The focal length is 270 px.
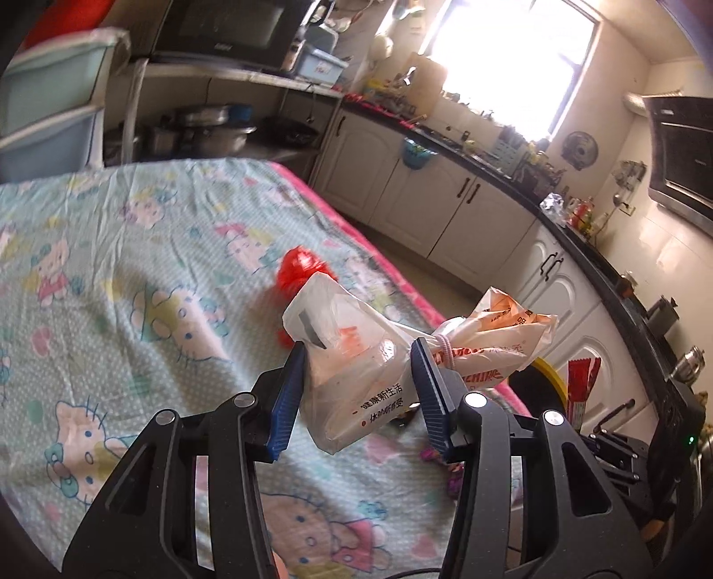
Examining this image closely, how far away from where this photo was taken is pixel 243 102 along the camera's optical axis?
109.3 cm

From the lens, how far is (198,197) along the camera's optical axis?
387mm

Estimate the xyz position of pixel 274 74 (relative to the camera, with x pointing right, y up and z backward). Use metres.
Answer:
(-0.299, 0.762, -0.753)

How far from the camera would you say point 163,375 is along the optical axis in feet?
0.600

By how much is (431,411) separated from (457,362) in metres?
0.056

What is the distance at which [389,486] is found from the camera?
0.194m

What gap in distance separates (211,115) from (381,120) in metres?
0.892

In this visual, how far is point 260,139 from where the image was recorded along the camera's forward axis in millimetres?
1189

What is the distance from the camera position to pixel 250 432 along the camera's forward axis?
6.5 cm

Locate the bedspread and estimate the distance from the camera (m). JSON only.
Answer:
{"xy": [133, 267], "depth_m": 0.242}

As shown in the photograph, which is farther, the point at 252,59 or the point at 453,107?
the point at 453,107

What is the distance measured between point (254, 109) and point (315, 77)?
15.76 inches

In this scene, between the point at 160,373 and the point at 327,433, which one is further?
the point at 160,373

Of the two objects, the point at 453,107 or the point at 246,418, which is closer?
the point at 246,418

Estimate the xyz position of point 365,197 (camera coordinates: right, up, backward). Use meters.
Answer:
(0.053, 0.498, -1.552)

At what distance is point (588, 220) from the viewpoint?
1.243m

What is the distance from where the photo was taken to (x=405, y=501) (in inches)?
7.29

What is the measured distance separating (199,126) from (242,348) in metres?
0.879

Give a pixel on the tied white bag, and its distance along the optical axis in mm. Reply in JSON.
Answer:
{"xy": [356, 356], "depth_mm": 109}
